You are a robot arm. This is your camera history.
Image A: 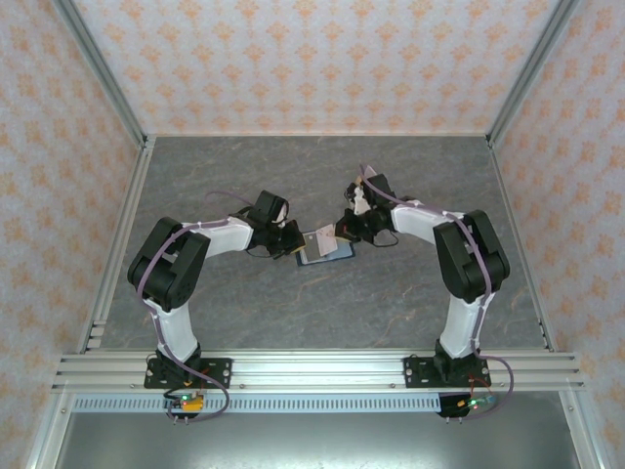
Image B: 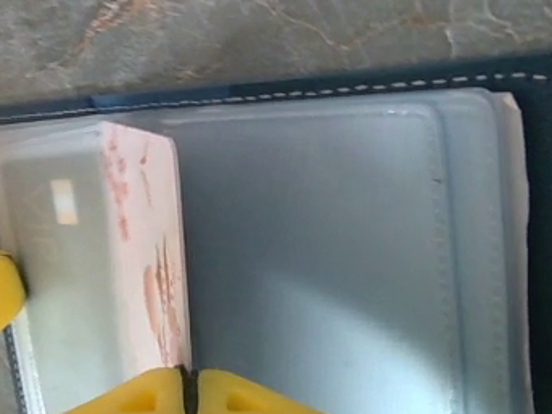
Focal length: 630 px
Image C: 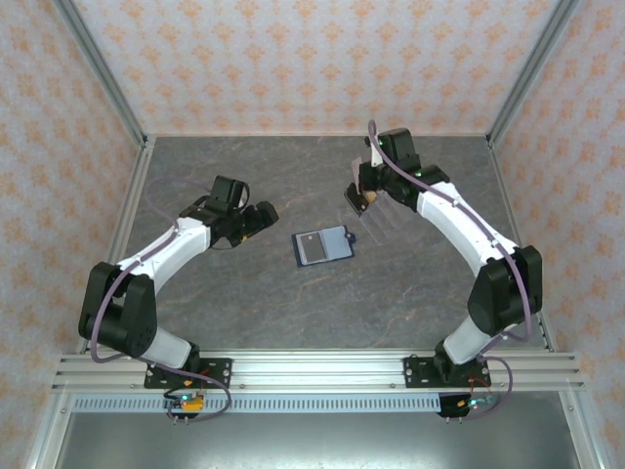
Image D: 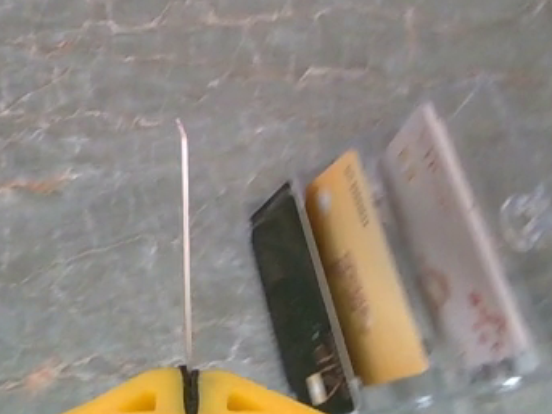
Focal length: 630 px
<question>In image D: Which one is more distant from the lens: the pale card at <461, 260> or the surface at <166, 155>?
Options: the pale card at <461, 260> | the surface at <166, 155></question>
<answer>the surface at <166, 155></answer>
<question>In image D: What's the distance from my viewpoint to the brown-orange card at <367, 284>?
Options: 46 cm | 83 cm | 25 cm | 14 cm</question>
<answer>25 cm</answer>
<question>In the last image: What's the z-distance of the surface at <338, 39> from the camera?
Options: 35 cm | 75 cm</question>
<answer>35 cm</answer>
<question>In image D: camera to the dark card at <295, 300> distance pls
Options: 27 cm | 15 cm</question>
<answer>27 cm</answer>
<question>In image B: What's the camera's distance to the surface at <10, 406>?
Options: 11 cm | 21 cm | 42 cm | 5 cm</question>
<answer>21 cm</answer>
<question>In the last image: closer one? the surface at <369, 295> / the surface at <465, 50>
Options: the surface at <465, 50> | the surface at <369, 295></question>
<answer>the surface at <369, 295></answer>
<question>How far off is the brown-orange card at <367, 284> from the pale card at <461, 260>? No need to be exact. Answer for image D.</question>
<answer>4 cm</answer>
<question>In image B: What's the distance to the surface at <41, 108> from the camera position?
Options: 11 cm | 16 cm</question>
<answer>16 cm</answer>
